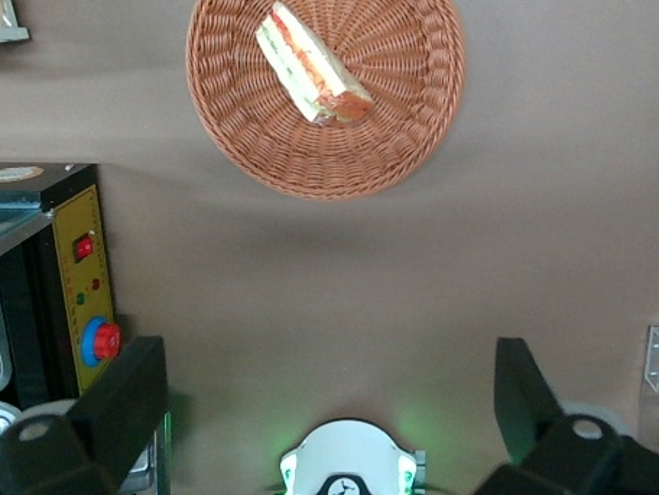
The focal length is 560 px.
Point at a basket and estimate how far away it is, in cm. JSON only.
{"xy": [380, 7], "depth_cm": 60.8}
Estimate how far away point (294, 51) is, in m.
0.563
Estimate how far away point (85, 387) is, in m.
0.643
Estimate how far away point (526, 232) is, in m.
0.690
